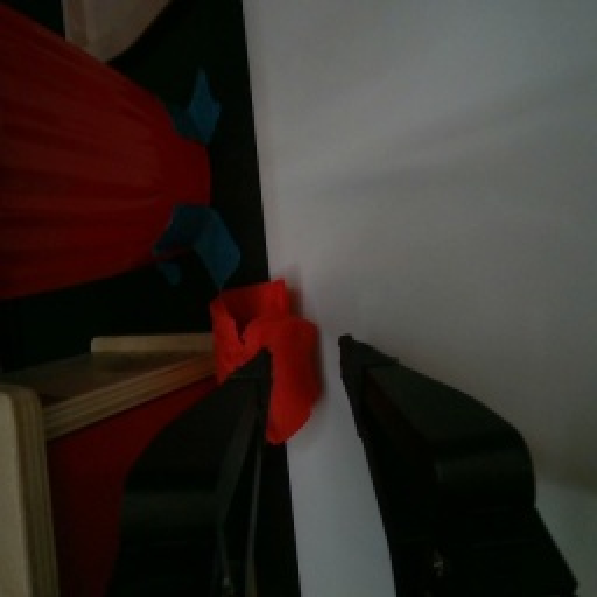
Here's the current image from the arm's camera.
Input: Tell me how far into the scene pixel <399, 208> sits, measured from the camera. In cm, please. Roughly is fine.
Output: About 14 cm
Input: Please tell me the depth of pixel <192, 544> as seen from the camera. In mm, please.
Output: About 69 mm
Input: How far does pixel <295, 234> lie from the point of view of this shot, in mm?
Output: About 173 mm
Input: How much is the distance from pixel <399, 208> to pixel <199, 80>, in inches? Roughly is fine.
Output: About 5 in
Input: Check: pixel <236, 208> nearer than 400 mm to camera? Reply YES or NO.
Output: YES
